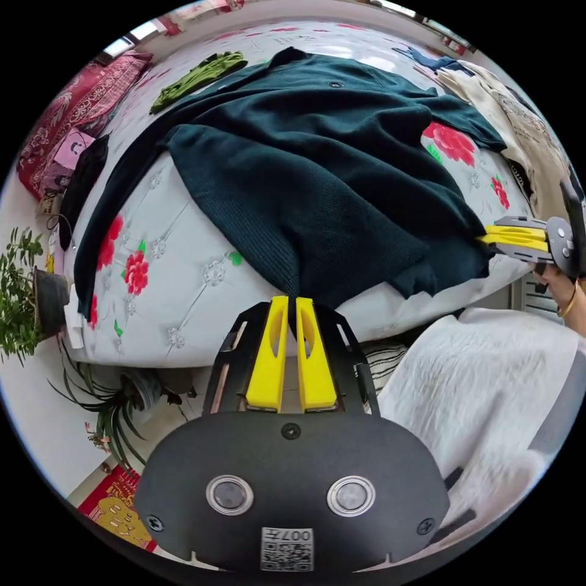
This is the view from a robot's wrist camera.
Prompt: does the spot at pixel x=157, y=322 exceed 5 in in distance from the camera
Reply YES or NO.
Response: YES

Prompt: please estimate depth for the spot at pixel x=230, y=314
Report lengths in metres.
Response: About 0.201 m

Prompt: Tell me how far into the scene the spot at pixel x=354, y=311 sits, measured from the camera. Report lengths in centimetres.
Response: About 18.8 cm

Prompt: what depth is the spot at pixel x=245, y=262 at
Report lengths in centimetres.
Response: About 19.7 cm

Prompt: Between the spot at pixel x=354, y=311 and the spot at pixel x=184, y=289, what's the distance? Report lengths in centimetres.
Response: About 22.0 cm

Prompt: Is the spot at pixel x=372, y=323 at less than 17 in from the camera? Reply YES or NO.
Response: YES

